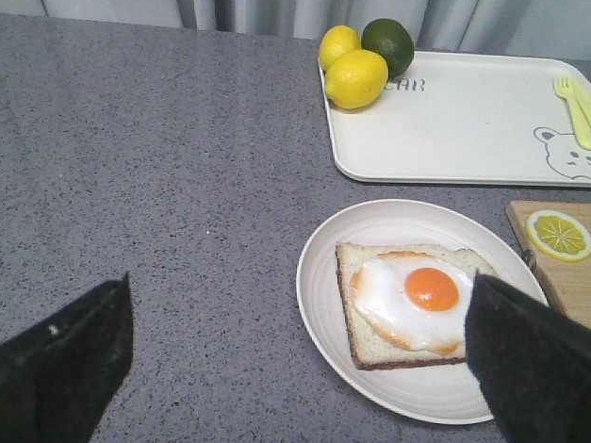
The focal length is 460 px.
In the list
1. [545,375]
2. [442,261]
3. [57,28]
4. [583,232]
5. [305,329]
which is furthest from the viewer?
[57,28]

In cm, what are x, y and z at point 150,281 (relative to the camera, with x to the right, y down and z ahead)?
(-11.8, 4.8, 38.0)

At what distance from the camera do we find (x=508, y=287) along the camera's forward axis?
98mm

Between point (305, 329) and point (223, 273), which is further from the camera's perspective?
point (223, 273)

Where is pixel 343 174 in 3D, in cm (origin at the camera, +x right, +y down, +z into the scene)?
(5.1, -4.9, 48.5)

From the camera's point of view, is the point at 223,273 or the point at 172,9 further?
the point at 172,9

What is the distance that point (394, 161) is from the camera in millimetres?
504

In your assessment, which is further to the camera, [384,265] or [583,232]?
[583,232]

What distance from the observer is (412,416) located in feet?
1.022

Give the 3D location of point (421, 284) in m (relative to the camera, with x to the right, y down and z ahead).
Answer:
(0.100, 0.049, 0.369)

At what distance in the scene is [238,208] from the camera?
0.441m

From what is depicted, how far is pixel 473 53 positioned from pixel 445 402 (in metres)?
0.541

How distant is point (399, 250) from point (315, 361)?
121 mm

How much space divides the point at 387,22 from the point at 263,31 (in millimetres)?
206

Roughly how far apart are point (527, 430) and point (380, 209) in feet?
1.142

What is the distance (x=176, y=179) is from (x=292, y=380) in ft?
0.750

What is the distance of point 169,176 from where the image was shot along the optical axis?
461 mm

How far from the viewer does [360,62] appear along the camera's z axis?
0.524 m

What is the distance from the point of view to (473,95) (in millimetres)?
607

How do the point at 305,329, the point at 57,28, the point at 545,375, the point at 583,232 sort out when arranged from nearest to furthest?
1. the point at 545,375
2. the point at 305,329
3. the point at 583,232
4. the point at 57,28

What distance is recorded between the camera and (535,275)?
41.1 cm

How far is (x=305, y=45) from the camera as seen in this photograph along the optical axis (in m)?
0.659

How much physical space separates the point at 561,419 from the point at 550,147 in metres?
0.547
